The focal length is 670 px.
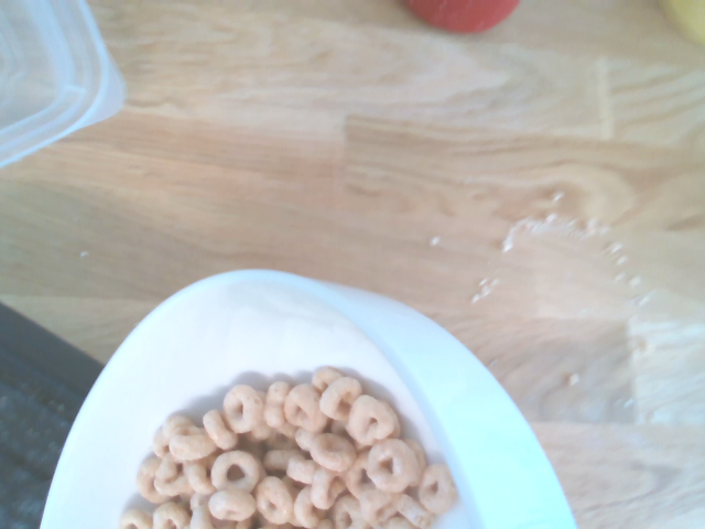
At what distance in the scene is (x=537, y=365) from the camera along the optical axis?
1.065 feet

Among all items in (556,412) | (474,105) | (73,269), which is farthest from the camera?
(474,105)

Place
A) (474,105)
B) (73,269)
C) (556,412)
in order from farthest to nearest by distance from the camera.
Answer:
(474,105), (556,412), (73,269)

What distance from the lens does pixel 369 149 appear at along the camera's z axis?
0.34m

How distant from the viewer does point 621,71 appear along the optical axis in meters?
0.38

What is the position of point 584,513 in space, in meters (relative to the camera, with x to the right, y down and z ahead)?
(0.106, 0.117, 0.311)

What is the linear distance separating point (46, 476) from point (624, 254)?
0.947ft

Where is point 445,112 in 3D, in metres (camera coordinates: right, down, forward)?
(0.048, -0.077, 0.350)

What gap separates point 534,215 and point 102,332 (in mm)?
215

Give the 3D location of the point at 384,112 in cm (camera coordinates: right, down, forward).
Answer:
(1.6, -7.5, 34.2)

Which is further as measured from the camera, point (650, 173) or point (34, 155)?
point (650, 173)

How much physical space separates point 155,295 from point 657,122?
11.22 inches

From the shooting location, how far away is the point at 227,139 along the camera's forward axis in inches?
12.61

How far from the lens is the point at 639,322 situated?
0.34 m

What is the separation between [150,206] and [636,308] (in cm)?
24.5

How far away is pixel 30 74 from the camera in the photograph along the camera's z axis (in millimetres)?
303

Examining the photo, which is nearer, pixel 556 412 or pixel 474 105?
pixel 556 412

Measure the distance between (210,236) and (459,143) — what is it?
0.14 meters

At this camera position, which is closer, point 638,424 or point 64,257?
point 64,257

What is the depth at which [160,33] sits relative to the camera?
327mm

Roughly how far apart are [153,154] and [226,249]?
56mm

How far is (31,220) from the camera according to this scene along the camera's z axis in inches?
11.45

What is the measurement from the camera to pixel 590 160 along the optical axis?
14.24 inches
